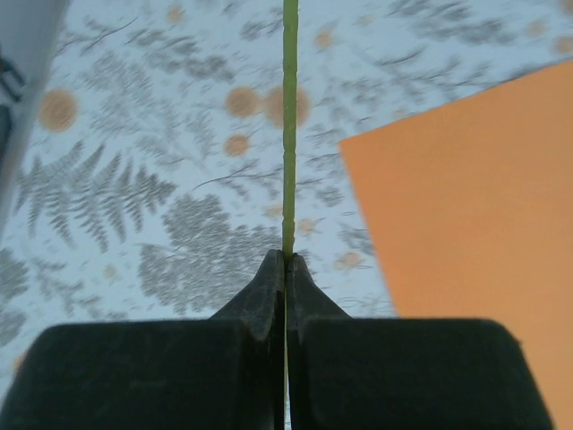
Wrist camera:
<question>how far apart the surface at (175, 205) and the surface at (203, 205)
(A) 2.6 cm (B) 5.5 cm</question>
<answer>A</answer>
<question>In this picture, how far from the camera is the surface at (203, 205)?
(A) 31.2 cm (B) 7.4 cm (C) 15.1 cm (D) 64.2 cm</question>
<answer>A</answer>
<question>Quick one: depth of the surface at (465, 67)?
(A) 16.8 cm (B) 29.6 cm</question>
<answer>B</answer>
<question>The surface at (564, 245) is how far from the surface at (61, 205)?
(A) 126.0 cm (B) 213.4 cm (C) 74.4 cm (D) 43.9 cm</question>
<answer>D</answer>
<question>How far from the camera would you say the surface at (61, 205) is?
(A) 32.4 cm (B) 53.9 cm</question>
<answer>A</answer>
